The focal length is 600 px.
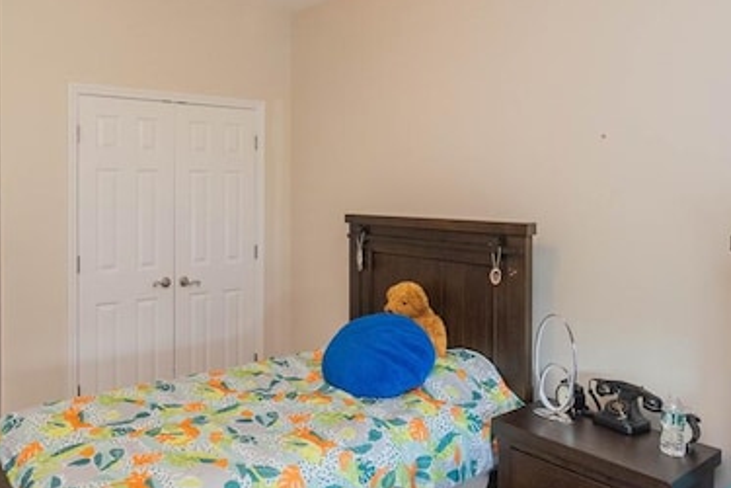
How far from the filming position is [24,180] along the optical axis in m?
2.93

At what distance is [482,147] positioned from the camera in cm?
298

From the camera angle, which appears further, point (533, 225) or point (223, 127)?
point (223, 127)

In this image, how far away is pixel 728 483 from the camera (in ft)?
7.64

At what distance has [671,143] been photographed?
2.39 meters

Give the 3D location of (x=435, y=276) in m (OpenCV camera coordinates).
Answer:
(0.32, 0.15, 3.00)

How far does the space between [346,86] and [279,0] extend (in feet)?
2.36

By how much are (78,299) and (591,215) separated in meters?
2.60

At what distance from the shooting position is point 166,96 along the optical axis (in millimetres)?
3459

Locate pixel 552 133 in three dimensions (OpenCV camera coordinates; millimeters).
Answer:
(778, -475, 2718)

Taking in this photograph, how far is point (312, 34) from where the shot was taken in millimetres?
3876

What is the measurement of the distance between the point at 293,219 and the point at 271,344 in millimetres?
874

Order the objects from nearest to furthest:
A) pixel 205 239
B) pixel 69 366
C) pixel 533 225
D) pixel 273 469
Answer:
pixel 273 469, pixel 533 225, pixel 69 366, pixel 205 239

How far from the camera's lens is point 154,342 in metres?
3.52

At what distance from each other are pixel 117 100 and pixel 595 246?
2560 millimetres

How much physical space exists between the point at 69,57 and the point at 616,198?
2756 millimetres

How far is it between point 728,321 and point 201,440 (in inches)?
72.0

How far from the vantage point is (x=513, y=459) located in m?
2.34

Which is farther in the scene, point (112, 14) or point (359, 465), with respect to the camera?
point (112, 14)

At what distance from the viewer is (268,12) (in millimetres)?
3913

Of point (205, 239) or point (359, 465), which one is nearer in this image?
point (359, 465)

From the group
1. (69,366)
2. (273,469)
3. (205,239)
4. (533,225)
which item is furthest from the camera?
(205,239)

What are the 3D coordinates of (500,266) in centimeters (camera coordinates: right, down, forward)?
(56, 9, 272)
